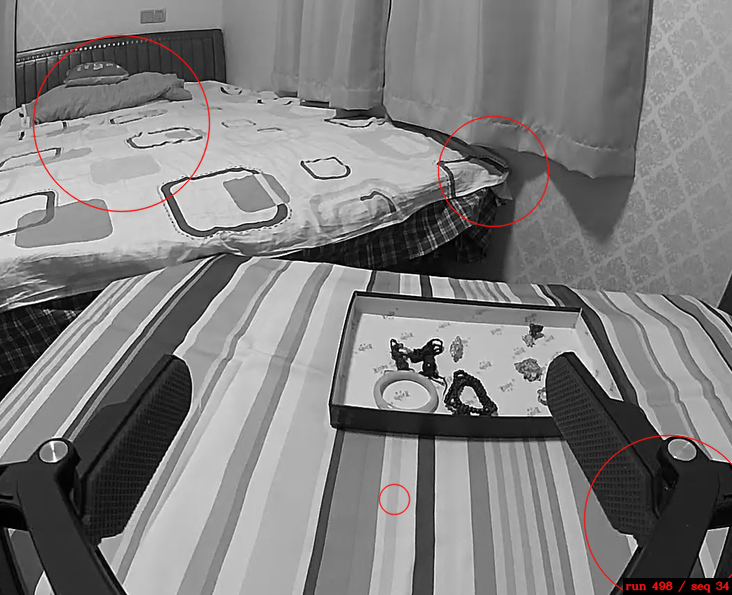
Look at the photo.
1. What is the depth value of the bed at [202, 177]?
886 mm
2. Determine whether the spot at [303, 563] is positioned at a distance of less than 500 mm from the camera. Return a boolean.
True
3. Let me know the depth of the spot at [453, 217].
1080 mm
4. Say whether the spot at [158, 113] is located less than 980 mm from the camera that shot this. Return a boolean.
False
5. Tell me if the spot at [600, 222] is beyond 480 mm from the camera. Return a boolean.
True
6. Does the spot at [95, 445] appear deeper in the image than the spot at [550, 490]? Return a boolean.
False
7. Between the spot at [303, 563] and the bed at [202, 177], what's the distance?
816 mm
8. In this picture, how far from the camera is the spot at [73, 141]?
1178 mm
